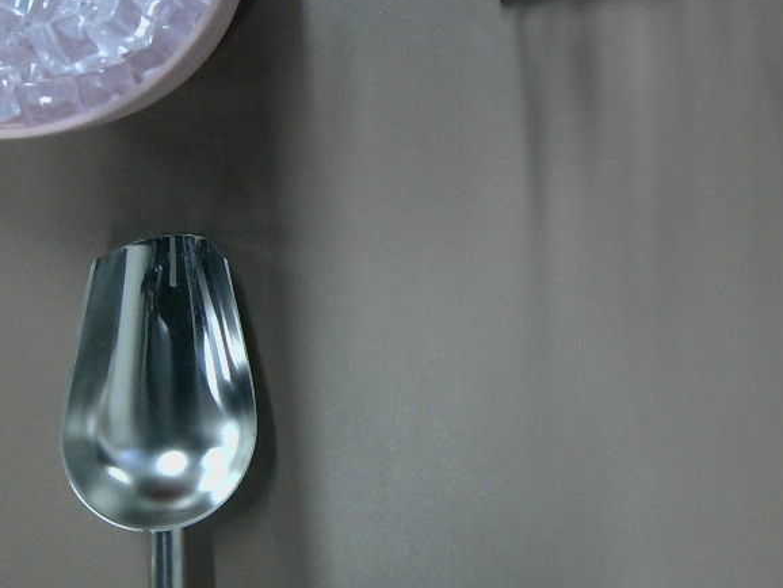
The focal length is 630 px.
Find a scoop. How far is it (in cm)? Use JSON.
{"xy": [157, 438], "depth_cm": 32.1}
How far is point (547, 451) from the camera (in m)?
0.362
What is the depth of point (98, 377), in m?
0.318
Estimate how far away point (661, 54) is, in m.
0.347
